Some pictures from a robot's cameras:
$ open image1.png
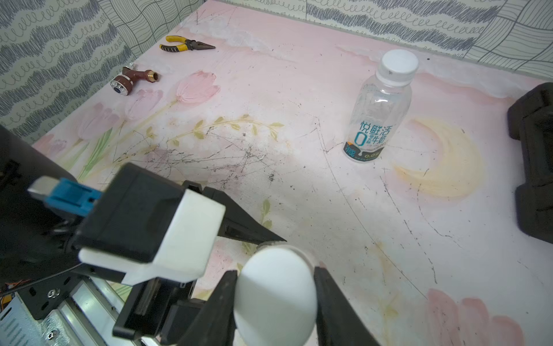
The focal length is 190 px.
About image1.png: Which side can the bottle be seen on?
right
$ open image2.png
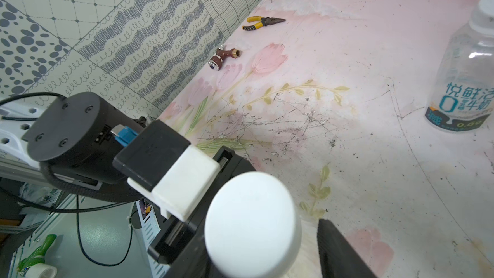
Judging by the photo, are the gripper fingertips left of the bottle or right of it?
left
